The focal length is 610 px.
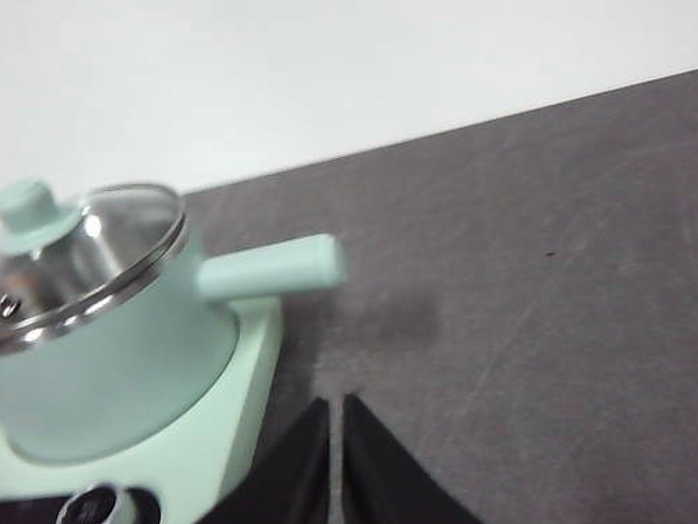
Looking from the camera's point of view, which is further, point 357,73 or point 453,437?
point 357,73

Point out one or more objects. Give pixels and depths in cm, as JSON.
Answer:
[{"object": "pot", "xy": [51, 265], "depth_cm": 31.7}]

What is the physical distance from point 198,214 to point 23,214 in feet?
1.336

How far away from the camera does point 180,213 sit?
0.355m

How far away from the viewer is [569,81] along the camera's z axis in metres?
0.702

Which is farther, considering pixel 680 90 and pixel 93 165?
pixel 93 165

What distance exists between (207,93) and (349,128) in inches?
6.95

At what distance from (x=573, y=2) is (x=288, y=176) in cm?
36.5

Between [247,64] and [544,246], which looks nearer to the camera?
[544,246]

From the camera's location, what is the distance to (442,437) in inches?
14.05

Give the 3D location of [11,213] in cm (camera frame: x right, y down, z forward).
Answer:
(-18.0, -2.6, 32.6)

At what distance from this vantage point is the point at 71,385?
1.005 ft

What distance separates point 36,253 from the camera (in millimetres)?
327

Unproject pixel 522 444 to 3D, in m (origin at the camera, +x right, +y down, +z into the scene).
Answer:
(0.095, 0.100, 0.338)

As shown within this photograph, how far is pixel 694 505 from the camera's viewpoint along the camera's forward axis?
0.941ft

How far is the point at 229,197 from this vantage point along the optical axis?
75.1 centimetres

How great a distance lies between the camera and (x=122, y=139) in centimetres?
78.4

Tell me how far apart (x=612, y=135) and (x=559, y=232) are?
174 millimetres
